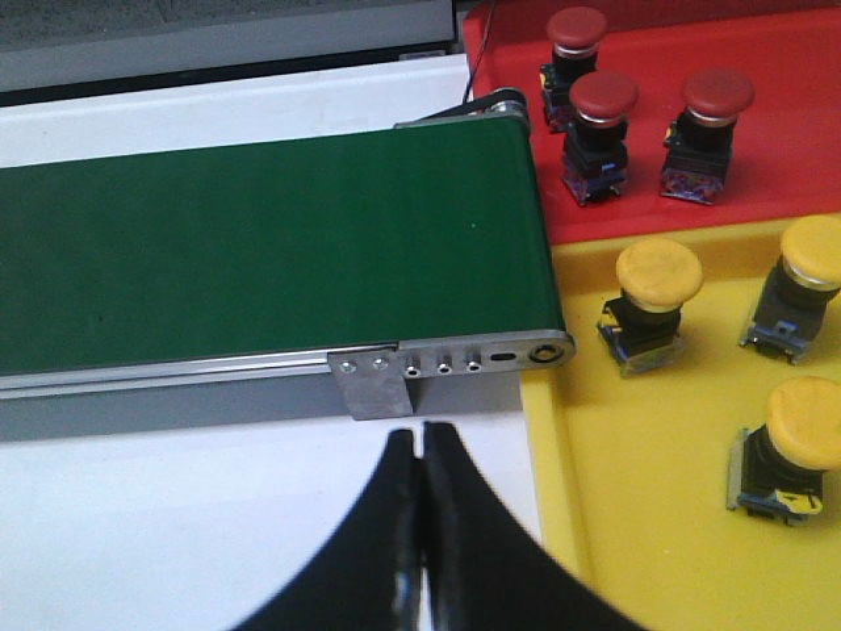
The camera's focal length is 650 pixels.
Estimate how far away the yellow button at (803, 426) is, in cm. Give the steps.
Real span ~ 3.6 cm
Opposite edges: (803, 376), (803, 467)
Span in pixels = 467 - 376 = 91 px
Depth = focal length * real span / span in pixels = 650 * 3.6 / 91 = 25.7 cm
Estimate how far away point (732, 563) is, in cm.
29.1
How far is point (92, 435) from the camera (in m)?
0.367
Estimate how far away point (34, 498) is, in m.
0.349
